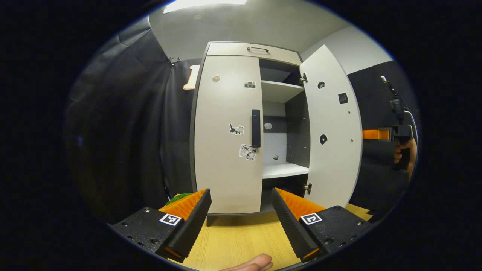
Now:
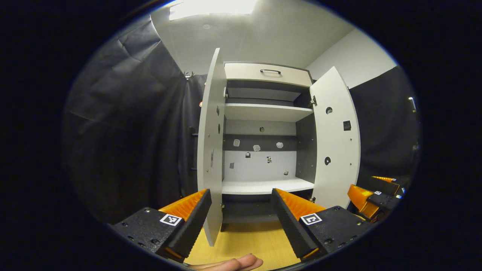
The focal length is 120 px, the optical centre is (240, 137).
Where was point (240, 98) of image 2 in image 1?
hidden
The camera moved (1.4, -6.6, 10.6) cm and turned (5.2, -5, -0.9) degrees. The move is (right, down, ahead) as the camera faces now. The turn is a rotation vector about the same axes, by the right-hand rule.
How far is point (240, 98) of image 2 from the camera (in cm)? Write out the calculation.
Match in image 1: hidden, so can't triangulate
Depth ≈ 46.2 cm
